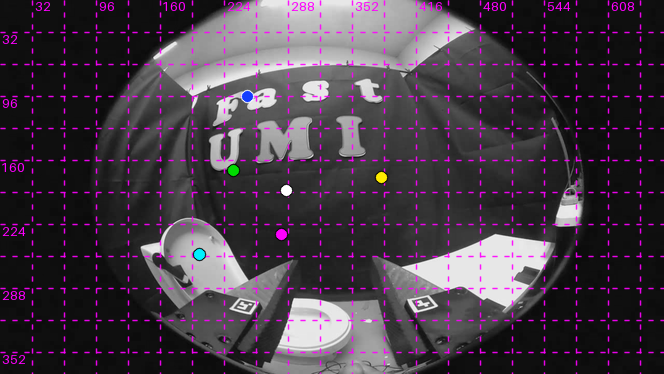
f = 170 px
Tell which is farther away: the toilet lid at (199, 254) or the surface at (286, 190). surface at (286, 190)
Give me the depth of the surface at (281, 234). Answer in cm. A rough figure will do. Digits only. 109
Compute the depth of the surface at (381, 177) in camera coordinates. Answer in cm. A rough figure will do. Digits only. 111
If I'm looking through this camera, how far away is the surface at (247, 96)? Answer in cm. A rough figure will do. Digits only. 111
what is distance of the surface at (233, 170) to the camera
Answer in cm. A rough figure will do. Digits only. 109
